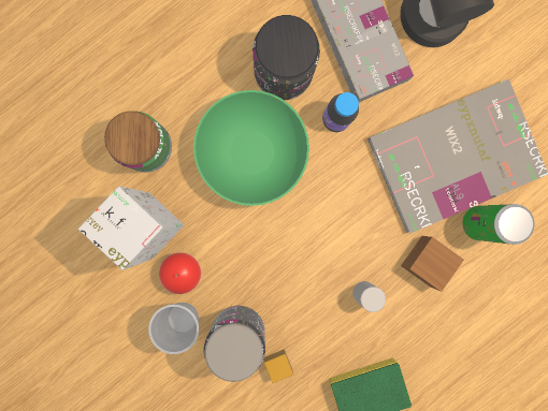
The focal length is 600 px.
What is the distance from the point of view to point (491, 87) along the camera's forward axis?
884mm

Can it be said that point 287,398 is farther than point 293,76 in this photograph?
Yes

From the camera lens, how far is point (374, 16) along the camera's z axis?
2.846 ft

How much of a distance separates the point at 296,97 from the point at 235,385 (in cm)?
44.1

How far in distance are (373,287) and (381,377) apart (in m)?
0.142

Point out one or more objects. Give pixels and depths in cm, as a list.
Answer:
- jar [235, 343]: 74.8 cm
- block [278, 366]: 86.0 cm
- bowl [251, 147]: 89.4 cm
- bottle [341, 112]: 78.6 cm

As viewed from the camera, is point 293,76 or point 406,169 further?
point 406,169

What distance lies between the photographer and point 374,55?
34.11 inches

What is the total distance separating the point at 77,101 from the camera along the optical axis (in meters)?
0.895

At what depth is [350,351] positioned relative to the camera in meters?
0.895

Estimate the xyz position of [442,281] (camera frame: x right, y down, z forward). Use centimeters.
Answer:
(23.9, 10.9, 84.3)

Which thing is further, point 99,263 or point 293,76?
point 99,263

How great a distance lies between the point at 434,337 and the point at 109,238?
0.505 m

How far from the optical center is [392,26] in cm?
86.8

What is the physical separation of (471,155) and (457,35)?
0.175 metres

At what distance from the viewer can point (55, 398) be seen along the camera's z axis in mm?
886

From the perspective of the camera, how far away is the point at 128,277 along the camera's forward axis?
35.09 inches

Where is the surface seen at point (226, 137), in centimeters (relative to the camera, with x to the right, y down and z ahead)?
(-7.1, -10.0, 89.1)
